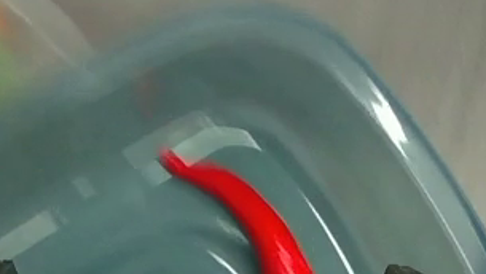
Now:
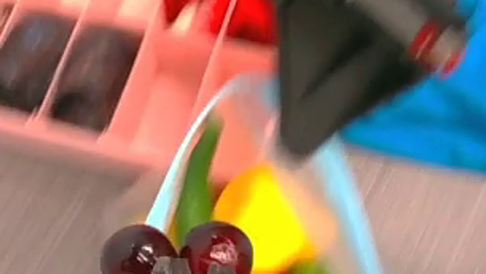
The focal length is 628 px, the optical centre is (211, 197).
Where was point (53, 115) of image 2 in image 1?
out of view
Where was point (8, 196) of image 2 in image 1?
out of view
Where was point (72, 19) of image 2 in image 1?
out of view
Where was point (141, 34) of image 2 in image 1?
out of view
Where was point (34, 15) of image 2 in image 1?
out of view
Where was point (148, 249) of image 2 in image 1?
moved
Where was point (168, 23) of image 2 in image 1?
out of view
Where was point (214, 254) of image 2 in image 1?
moved
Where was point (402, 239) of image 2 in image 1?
out of view
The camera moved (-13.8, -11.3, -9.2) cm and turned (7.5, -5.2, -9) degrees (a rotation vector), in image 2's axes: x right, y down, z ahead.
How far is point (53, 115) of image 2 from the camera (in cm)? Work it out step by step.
Same point in image 1: out of view, so can't triangulate
Depth by eye ≈ 49.6 cm
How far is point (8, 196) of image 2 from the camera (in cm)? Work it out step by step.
Same point in image 1: out of view, so can't triangulate
Depth by eye ≈ 54.2 cm
